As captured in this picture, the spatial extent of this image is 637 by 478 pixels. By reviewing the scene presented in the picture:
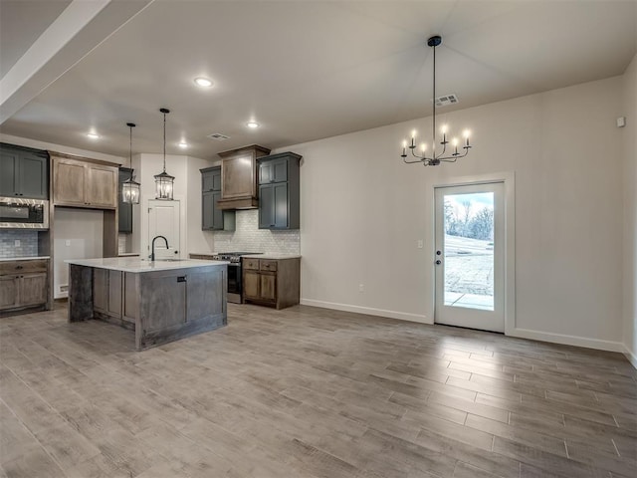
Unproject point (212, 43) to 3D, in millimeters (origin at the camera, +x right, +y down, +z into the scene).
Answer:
(-960, -1771, 2803)

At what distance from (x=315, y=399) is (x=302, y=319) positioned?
2421 mm

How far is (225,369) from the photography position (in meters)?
2.97

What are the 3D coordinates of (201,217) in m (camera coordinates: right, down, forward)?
(-2.71, -0.50, 7.16)

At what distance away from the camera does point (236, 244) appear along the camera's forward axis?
704cm

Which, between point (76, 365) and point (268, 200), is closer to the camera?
point (76, 365)

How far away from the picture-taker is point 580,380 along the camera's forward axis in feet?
9.04

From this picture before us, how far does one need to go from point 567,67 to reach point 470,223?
6.50ft

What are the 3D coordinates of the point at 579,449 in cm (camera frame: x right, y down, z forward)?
(158, 128, 188)

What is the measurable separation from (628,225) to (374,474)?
363 cm

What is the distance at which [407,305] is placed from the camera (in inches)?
188

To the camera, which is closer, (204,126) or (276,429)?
(276,429)

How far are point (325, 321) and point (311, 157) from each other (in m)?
3.00

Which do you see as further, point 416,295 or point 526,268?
point 416,295

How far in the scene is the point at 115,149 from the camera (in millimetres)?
6312

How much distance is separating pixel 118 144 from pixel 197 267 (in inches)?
145

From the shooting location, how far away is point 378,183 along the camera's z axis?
505cm

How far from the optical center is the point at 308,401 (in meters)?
2.40

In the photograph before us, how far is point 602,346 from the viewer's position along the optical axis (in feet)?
11.5

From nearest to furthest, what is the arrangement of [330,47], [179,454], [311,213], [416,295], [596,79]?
[179,454] < [330,47] < [596,79] < [416,295] < [311,213]

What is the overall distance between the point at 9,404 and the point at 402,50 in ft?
14.4

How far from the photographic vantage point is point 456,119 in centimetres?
435

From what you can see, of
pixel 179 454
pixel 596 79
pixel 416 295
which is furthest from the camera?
pixel 416 295
